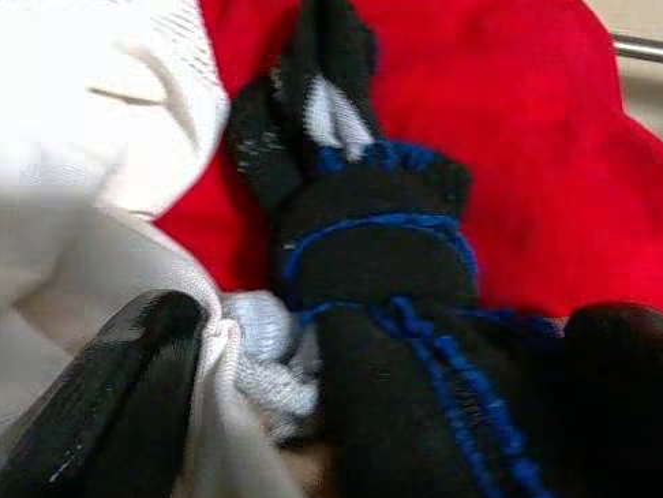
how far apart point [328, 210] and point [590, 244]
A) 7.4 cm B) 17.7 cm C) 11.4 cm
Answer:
A) 7.4 cm
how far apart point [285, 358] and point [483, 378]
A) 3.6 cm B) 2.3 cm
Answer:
A) 3.6 cm
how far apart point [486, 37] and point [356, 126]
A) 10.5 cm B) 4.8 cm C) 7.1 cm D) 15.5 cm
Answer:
C) 7.1 cm
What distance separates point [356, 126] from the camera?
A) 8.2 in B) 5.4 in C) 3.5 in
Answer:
B) 5.4 in
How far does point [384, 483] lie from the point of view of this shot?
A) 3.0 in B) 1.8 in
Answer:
A) 3.0 in
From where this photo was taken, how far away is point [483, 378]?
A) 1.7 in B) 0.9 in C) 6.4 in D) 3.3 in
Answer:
D) 3.3 in
